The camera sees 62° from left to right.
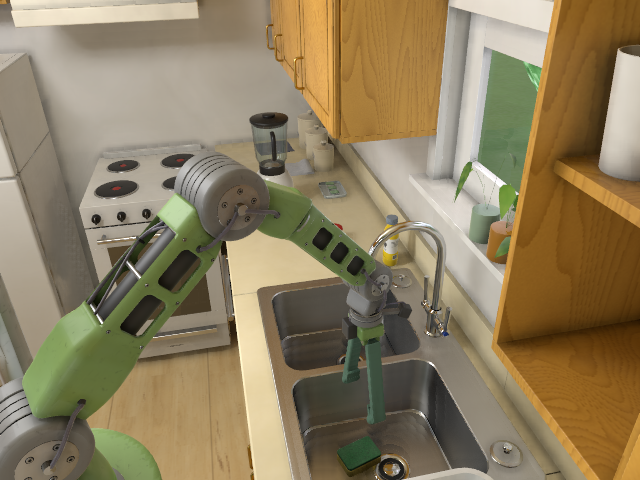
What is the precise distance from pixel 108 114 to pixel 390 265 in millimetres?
1716

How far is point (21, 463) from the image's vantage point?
0.670 meters

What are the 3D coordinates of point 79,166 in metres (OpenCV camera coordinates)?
(-1.241, -0.379, 2.750)

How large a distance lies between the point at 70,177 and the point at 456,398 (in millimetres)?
2317

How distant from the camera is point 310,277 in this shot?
5.678 ft

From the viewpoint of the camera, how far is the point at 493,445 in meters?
1.144

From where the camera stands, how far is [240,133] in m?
2.842

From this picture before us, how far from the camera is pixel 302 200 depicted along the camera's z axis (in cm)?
81.7

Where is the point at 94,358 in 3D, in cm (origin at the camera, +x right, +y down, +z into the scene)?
(-29.2, 15.4, 69.0)

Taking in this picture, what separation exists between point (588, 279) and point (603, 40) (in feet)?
1.009

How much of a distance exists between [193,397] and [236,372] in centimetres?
24.3

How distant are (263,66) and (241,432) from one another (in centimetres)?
176.2

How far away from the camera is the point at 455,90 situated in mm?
1456

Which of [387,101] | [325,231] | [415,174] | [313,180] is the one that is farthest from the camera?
[313,180]

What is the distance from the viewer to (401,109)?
145.1cm

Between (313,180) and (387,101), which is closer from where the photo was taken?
(387,101)

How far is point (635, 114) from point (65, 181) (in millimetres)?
2795

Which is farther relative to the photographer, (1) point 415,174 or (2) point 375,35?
(1) point 415,174

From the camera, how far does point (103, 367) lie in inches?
27.68

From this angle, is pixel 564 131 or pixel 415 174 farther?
pixel 415 174

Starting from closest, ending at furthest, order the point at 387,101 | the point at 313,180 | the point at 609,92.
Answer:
the point at 609,92 → the point at 387,101 → the point at 313,180

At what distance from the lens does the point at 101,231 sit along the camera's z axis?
2.306 metres

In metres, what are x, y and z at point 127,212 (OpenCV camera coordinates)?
(-0.829, -0.118, 2.294)
